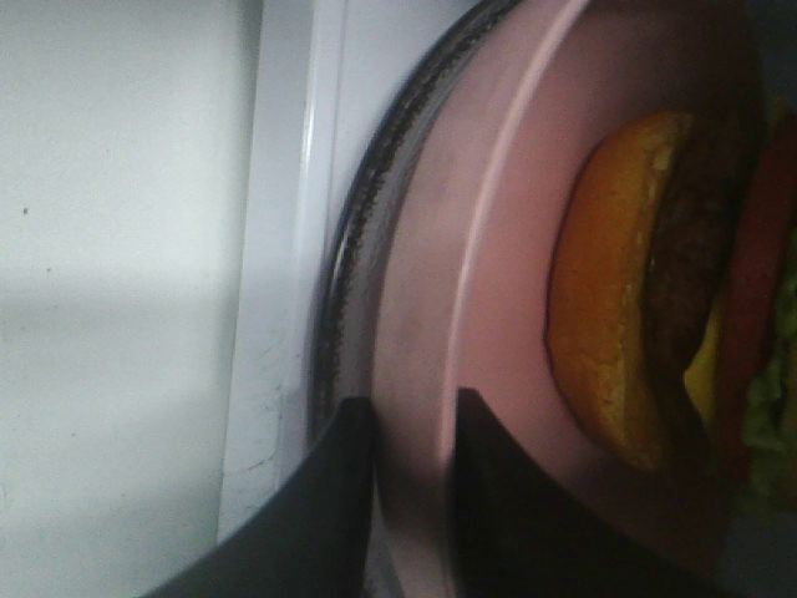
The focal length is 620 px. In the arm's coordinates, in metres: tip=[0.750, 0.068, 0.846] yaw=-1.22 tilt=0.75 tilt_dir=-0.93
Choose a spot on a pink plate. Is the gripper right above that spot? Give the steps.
Pink plate: pixel (565, 71)
Going straight down, the gripper lands at: (226, 358)
Error right in the image ≈ 0.064 m
Error up in the image ≈ 0.076 m
Image right, in the arm's axes = (cos(yaw), sin(yaw)) = (cos(-1.22), sin(-1.22)) = (0.344, -0.939)
Image up, in the arm's axes = (-sin(yaw), cos(yaw)) = (0.939, 0.344)
Move = error right × image right + error up × image up = 0.064 × (0.344, -0.939) + 0.076 × (0.939, 0.344) = (0.093, -0.034) m
New position = tip + move = (0.750, 0.068) + (0.093, -0.034) = (0.843, 0.034) m
Length of the move = √(0.093² + (-0.034)²) = 0.099 m
Lined up (within 0.02 m)? 0.099 ≥ 0.02, so no
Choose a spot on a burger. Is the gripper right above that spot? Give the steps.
Burger: pixel (670, 333)
Going straight down, the gripper lands at: (226, 358)
Error right in the image ≈ 0.075 m
Error up in the image ≈ 0.011 m
Image right, in the arm's axes = (cos(yaw), sin(yaw)) = (cos(-1.22), sin(-1.22)) = (0.344, -0.939)
Image up, in the arm's axes = (-sin(yaw), cos(yaw)) = (0.939, 0.344)
Move = error right × image right + error up × image up = 0.075 × (0.344, -0.939) + 0.011 × (0.939, 0.344) = (0.036, -0.067) m
New position = tip + move = (0.750, 0.068) + (0.036, -0.067) = (0.786, 0.001) m
Length of the move = √(0.036² + (-0.067)²) = 0.076 m
Lined up (within 0.02 m)? 0.076 ≥ 0.02, so no
